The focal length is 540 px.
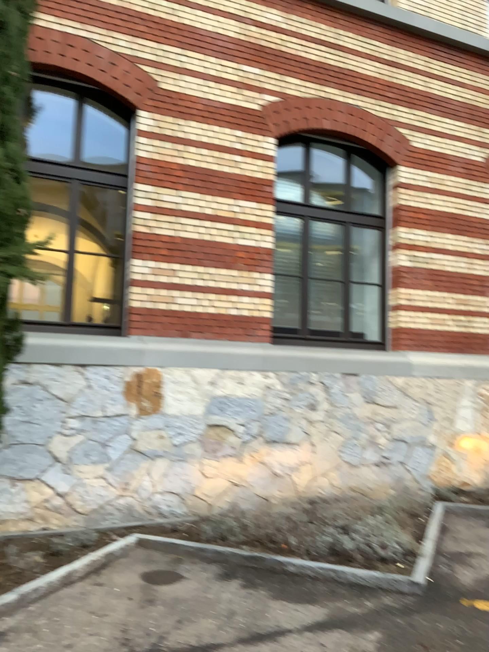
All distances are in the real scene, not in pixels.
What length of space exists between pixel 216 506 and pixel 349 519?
116cm

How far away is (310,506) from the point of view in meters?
4.71

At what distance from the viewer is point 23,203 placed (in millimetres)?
3656

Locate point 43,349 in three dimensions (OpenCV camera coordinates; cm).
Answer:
(-183, 27, 497)

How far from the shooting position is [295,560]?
3.99 meters

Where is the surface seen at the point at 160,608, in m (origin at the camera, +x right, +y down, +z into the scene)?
(-0.51, 1.78, 3.35)

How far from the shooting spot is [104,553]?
167 inches

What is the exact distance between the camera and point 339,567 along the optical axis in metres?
3.91

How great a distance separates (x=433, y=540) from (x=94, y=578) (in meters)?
2.62

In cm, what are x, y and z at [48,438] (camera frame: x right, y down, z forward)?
(-176, 107, 490)

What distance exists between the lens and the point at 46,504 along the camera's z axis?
4793 mm

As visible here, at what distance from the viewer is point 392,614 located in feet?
10.7

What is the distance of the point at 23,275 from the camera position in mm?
3584

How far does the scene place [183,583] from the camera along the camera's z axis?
149 inches
